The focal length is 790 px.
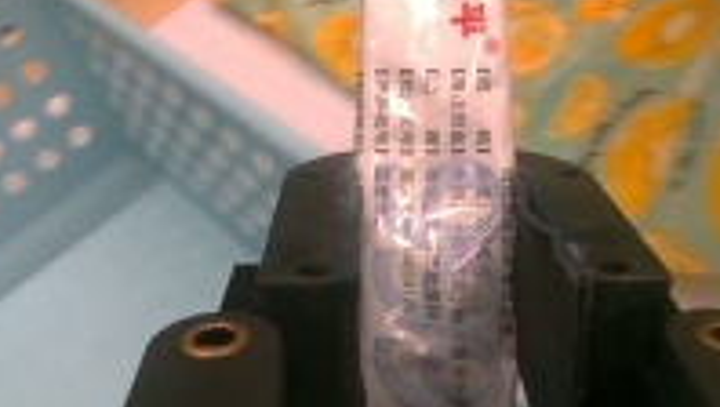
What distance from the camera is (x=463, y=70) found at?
105 mm

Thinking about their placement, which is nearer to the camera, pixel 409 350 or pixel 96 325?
pixel 409 350

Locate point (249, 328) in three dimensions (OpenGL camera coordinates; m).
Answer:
(-0.011, -0.013, -0.081)

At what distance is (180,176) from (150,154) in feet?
0.064

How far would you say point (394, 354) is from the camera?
102 millimetres

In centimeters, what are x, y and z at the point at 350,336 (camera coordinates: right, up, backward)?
(-0.1, -1.5, -8.5)

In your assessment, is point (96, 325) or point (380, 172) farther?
point (96, 325)

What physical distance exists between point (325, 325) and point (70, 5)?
21.4 centimetres

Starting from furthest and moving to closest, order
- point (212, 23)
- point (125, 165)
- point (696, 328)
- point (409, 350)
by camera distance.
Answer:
point (212, 23), point (125, 165), point (409, 350), point (696, 328)

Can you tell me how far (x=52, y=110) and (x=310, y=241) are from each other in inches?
9.19

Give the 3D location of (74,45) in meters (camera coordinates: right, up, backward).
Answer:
(-0.100, 0.055, -0.286)

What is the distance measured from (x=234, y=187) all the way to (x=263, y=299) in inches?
6.51

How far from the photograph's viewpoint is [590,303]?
0.082 metres

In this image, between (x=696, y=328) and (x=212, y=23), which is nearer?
(x=696, y=328)

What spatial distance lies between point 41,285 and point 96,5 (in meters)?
0.106

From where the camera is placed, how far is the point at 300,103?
328mm

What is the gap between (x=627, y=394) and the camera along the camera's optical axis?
84mm

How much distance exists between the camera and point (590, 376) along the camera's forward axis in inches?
3.30

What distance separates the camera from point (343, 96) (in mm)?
326

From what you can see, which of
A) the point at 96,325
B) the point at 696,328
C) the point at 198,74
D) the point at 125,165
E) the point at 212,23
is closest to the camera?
the point at 696,328

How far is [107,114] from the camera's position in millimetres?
308

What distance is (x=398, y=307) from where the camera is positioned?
102 millimetres
